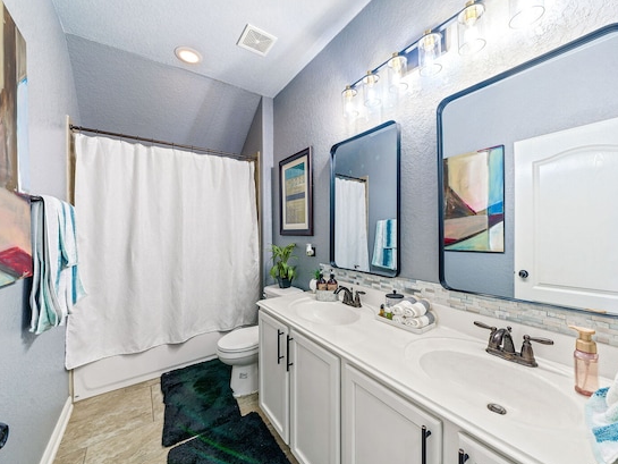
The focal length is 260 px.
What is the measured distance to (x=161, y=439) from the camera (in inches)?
60.2

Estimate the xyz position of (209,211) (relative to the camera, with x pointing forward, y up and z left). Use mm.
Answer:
(2414, 189, 893)

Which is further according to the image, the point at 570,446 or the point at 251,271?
the point at 251,271

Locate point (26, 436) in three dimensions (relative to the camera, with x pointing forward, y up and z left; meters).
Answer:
(1.16, -0.85, 1.17)

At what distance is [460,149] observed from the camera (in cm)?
108

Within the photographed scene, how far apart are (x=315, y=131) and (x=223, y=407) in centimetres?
204

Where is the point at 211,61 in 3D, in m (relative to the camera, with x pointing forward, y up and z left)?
(2.07, 1.34, 0.75)

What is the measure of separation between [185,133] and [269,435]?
2733 millimetres

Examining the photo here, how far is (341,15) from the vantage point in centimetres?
160

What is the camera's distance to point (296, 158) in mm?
2192

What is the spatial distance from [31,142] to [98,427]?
65.0 inches

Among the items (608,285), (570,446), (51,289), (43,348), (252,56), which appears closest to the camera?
(570,446)

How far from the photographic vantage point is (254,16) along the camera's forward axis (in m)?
1.64

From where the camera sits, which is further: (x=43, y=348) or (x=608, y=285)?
(x=43, y=348)

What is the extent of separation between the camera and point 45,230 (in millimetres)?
1146

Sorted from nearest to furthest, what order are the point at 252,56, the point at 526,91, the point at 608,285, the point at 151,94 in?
1. the point at 608,285
2. the point at 526,91
3. the point at 252,56
4. the point at 151,94

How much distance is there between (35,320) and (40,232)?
0.37 metres

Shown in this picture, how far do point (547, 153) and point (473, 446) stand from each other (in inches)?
36.5

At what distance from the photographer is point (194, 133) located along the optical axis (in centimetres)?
278

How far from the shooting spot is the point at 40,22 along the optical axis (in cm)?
137

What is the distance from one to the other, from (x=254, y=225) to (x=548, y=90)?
2.27m

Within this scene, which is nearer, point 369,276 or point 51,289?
point 51,289

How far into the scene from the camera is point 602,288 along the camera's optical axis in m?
0.74
